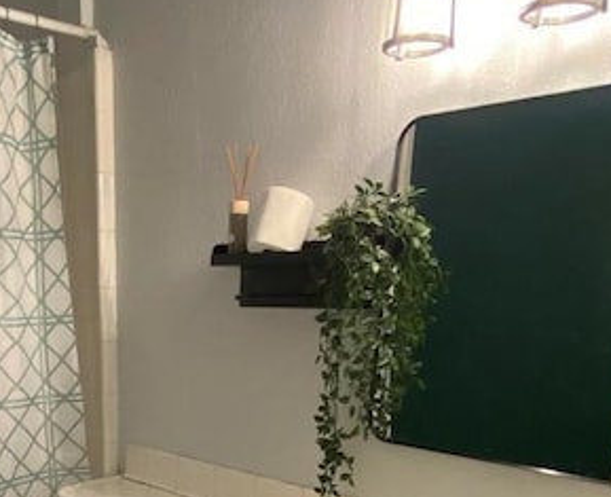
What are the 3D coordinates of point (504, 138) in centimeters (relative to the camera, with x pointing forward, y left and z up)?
(132, -33, 18)

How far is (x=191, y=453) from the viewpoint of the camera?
1.76 m

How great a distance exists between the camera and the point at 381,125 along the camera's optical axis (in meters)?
1.46

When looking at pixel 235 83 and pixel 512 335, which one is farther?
pixel 235 83

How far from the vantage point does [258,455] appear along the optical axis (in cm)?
162

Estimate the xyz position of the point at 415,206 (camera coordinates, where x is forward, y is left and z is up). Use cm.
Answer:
(139, -20, 7)

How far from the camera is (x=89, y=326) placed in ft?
6.47

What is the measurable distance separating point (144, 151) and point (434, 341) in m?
0.97

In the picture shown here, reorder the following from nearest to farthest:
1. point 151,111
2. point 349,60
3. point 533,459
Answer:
point 533,459 < point 349,60 < point 151,111

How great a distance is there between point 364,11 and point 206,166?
0.51 m

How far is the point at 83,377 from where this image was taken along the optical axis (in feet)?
6.46

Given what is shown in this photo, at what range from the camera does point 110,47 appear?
1971 millimetres

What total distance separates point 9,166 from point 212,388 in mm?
808

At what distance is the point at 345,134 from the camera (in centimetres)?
151

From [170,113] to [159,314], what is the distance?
0.53 meters

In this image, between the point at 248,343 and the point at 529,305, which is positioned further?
the point at 248,343

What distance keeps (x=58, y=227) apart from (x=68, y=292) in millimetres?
190

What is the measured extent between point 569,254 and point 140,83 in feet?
3.89

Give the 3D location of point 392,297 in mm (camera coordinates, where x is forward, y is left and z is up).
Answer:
(1300, -150, -93)

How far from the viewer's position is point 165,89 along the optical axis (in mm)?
1840

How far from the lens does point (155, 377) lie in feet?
6.10

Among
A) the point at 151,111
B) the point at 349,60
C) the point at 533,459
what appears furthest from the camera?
the point at 151,111

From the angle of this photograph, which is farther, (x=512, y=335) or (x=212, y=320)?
(x=212, y=320)
